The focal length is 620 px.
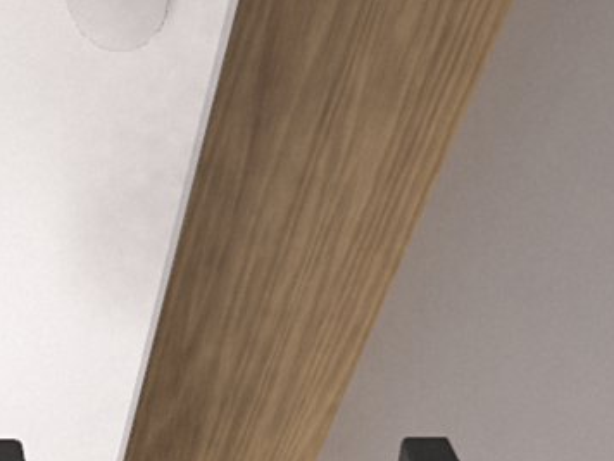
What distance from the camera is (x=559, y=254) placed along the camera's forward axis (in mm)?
612

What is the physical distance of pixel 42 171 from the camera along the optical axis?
5.67 inches

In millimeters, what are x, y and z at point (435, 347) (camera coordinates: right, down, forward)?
(154, 145, 781)

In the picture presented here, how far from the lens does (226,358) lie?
970mm

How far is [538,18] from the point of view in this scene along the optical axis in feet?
2.537

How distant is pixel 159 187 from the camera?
150 millimetres

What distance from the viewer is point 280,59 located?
32.49 inches

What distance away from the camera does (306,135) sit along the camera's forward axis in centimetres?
86.5

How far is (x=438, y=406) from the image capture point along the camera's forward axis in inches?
28.88

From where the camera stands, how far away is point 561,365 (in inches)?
22.21
